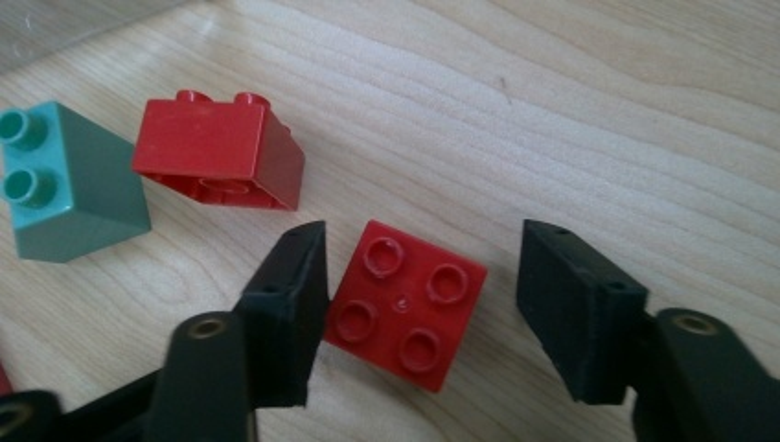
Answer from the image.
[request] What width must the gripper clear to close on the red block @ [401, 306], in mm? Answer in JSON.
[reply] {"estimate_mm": 30}
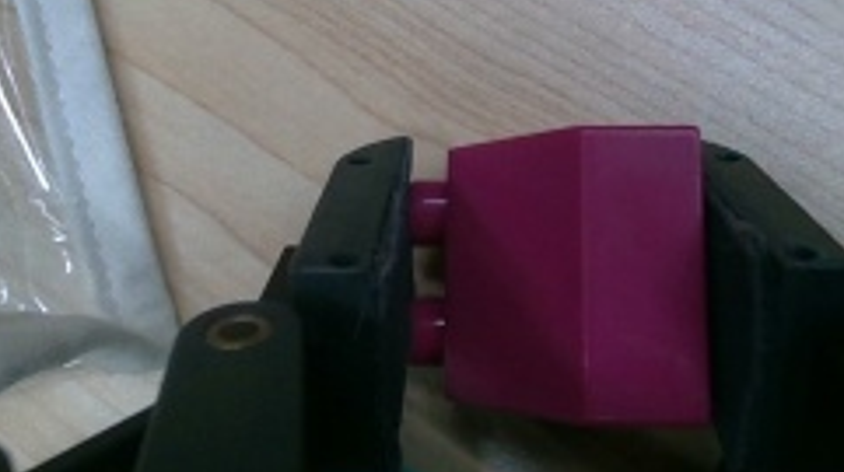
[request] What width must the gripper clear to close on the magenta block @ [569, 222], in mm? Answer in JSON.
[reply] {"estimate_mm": 28}
